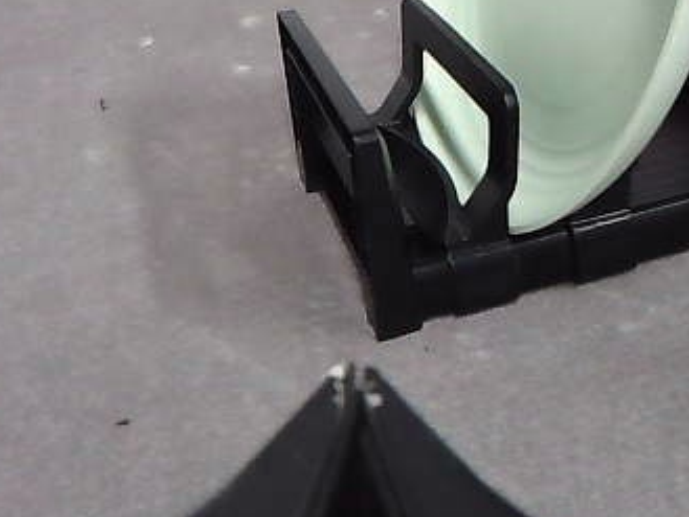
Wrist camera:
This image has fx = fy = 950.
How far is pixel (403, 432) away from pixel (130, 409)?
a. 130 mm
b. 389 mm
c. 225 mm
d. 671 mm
c. 225 mm
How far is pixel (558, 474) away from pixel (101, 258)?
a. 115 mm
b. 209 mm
b. 209 mm
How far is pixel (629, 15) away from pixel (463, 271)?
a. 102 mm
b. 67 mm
a. 102 mm
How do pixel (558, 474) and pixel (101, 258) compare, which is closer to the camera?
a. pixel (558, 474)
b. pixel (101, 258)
a. pixel (558, 474)
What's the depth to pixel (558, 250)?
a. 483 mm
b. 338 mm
b. 338 mm
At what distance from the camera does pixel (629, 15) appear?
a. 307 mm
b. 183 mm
a. 307 mm
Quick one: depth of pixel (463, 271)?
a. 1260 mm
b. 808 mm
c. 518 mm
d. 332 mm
d. 332 mm
